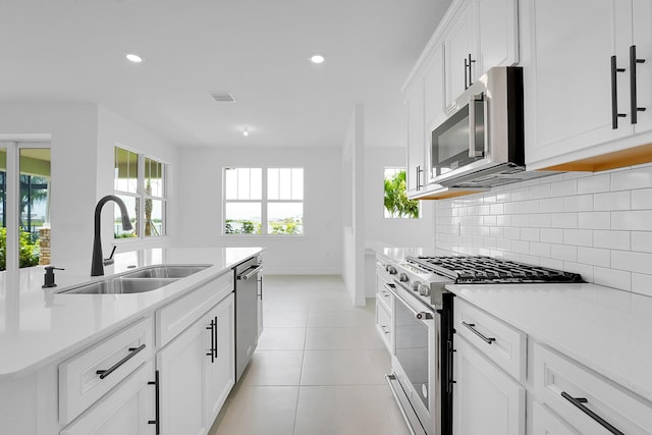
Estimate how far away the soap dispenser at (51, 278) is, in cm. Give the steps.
Endpoints: (49, 265), (49, 288)
Real span: about 9.7 cm
Apparent span = 288 - 265 = 23 px
Focal length: about 350 px
Distance = focal length * real span / apparent span = 350 * 9.7 / 23 = 147.6 cm
